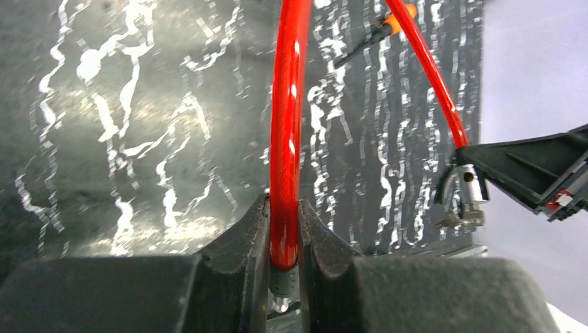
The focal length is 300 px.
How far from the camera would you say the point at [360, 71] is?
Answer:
0.394 m
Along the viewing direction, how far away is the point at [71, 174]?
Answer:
0.199 m
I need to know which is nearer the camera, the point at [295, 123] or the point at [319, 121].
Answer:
The point at [295, 123]
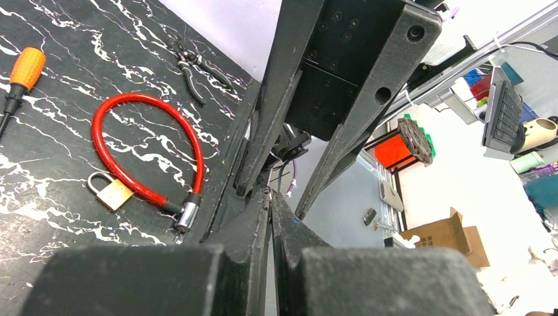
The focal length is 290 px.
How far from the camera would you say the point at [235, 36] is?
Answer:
0.709 m
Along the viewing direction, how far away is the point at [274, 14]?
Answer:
0.659 m
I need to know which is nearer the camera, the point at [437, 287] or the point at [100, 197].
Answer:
The point at [437, 287]
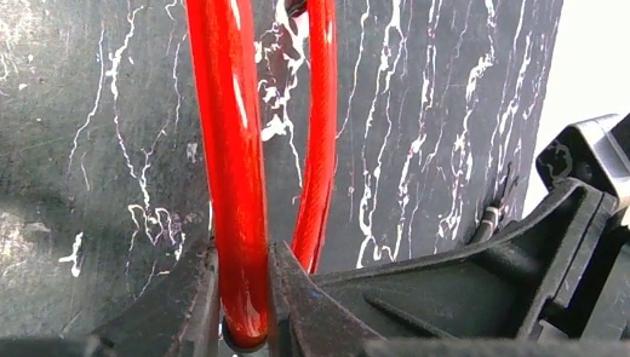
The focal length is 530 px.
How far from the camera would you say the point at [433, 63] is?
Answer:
0.390 m
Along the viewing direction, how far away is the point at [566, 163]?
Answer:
0.253 m
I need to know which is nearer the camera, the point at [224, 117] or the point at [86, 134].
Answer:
The point at [224, 117]
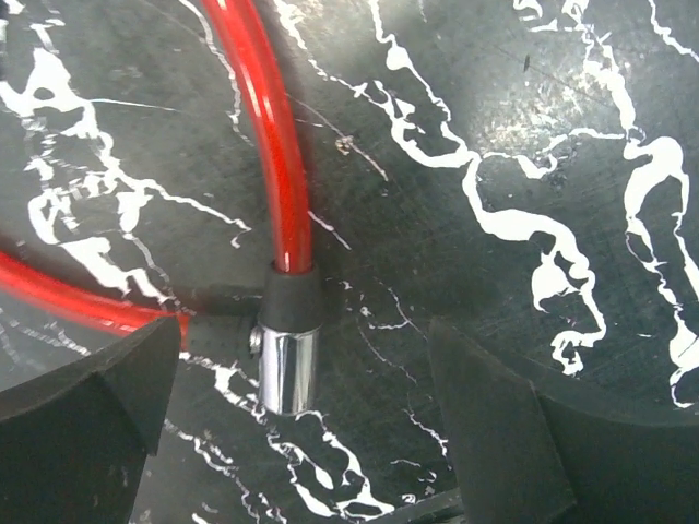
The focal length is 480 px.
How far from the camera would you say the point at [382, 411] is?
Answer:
0.211 m
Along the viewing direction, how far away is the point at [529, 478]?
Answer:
0.088 m
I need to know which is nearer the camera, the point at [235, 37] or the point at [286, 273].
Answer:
The point at [235, 37]
